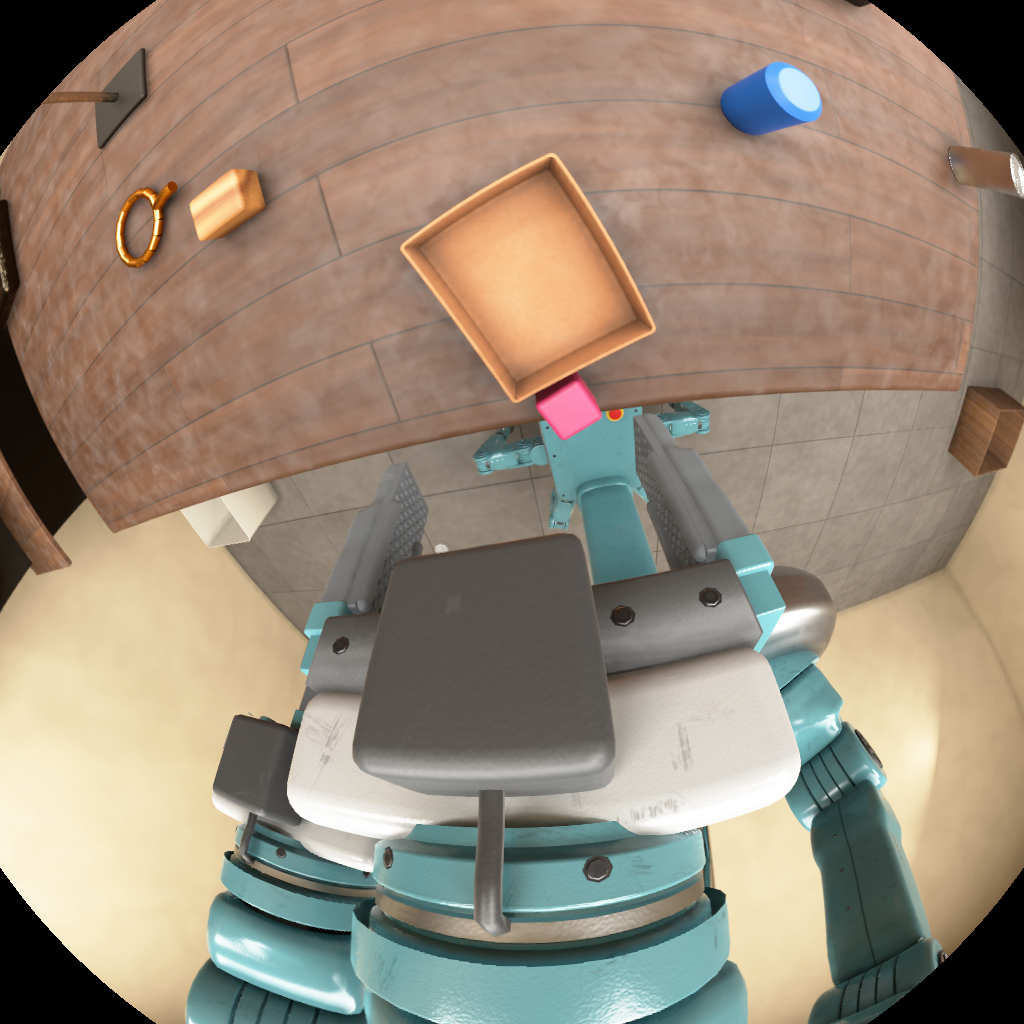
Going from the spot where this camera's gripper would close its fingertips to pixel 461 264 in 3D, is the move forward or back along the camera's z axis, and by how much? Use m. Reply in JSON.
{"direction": "forward", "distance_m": 0.140}

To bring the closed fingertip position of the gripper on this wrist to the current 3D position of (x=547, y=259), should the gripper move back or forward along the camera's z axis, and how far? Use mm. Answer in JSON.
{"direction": "forward", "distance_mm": 136}

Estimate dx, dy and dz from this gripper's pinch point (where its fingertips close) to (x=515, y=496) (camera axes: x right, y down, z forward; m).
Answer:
(0.009, -0.040, 1.301)

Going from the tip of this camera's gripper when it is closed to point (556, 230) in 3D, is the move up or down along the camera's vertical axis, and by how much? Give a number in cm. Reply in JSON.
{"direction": "up", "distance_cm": 23.6}

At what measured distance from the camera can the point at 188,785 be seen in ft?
3.287

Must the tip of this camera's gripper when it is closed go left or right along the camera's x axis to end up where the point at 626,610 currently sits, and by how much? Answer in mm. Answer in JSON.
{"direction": "right", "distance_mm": 17}

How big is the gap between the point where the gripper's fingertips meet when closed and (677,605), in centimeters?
10.3

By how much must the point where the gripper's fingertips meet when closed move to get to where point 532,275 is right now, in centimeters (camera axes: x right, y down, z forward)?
(1.4, -20.1, 14.7)

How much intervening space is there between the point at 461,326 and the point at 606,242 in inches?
5.64

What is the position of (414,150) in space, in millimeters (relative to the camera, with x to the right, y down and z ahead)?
(-89, -332, 222)

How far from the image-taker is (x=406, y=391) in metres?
0.388

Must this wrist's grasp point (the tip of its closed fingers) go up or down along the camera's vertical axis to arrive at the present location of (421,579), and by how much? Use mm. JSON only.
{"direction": "down", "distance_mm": 30}

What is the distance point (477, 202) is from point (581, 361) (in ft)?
0.567

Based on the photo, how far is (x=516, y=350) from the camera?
353 millimetres

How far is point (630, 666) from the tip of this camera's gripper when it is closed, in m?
0.110

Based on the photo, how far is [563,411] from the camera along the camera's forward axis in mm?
348

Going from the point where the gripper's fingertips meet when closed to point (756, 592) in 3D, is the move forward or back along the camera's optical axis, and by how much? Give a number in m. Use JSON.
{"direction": "back", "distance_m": 0.085}

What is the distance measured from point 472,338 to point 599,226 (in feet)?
0.479

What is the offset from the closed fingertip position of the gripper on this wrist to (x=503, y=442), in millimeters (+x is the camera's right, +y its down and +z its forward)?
(-32, -200, 1017)

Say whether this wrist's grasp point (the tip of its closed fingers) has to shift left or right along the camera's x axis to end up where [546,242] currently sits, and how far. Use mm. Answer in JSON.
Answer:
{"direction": "right", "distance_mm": 27}
